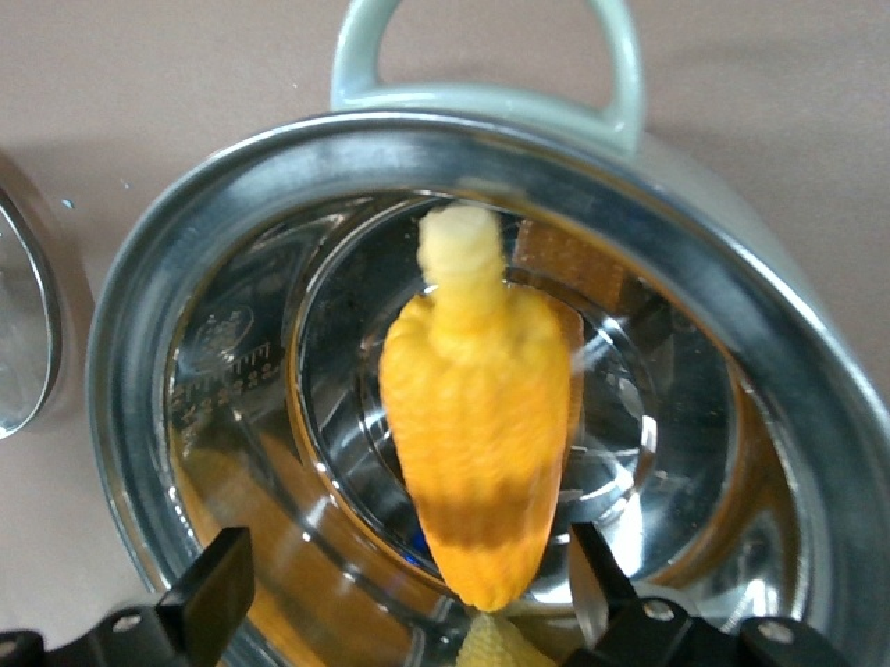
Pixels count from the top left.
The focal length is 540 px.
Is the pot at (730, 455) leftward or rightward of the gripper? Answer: right
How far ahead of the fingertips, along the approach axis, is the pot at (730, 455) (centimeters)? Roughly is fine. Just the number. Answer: 6
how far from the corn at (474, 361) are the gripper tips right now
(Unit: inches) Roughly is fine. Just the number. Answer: 2
